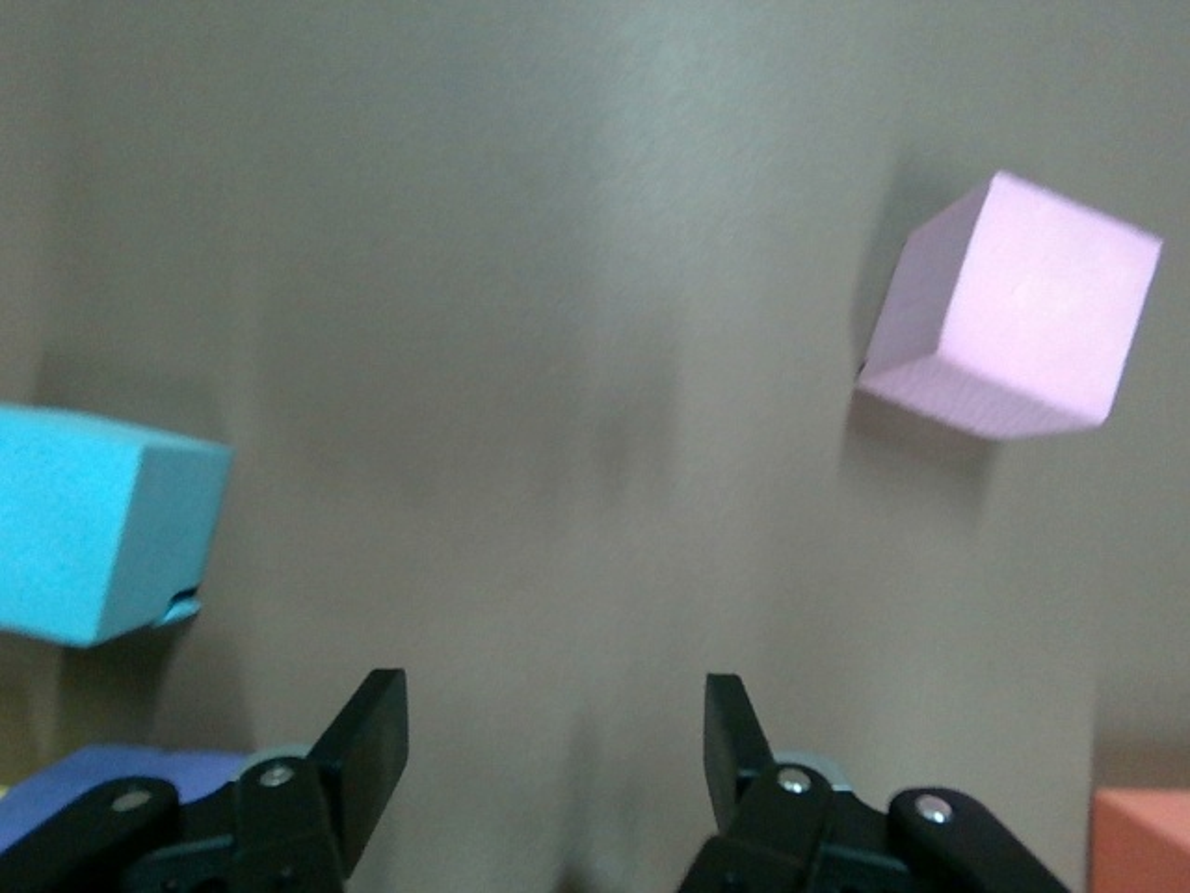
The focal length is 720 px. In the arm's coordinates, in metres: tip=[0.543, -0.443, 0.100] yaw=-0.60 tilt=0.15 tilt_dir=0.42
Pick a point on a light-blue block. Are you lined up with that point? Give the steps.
Light-blue block: pixel (108, 503)
Spot straight below the gripper: (552, 632)
Offset right in the picture ~ -0.125 m
Offset up in the picture ~ 0.053 m
Picture right, in the arm's axes = (cos(yaw), sin(yaw)) = (cos(-0.60), sin(-0.60)) = (0.825, -0.565)
Picture up, in the arm's axes = (-sin(yaw), cos(yaw)) = (0.565, 0.825)
Move = offset right * picture right + offset up * picture up = -0.125 * (0.825, -0.565) + 0.053 * (0.565, 0.825) = (-0.073, 0.114) m
New position = tip + move = (0.543, -0.443) + (-0.073, 0.114) = (0.470, -0.329) m
Length of the move = sqrt((-0.073)**2 + 0.114**2) = 0.135 m
Lined up (within 0.02 m)? 0.135 >= 0.02, so no
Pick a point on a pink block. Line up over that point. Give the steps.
Pink block: pixel (1006, 326)
Spot straight below the gripper: (552, 632)
Offset right in the picture ~ 0.144 m
Offset up in the picture ~ 0.102 m
Picture right, in the arm's axes = (cos(yaw), sin(yaw)) = (cos(-0.60), sin(-0.60)) = (0.825, -0.565)
Picture up, in the arm's axes = (-sin(yaw), cos(yaw)) = (0.565, 0.825)
Move = offset right * picture right + offset up * picture up = 0.144 * (0.825, -0.565) + 0.102 * (0.565, 0.825) = (0.176, 0.003) m
New position = tip + move = (0.543, -0.443) + (0.176, 0.003) = (0.719, -0.440) m
Length of the move = sqrt(0.176**2 + 0.003**2) = 0.176 m
Lined up already (within 0.02 m)? 0.176 >= 0.02, so no
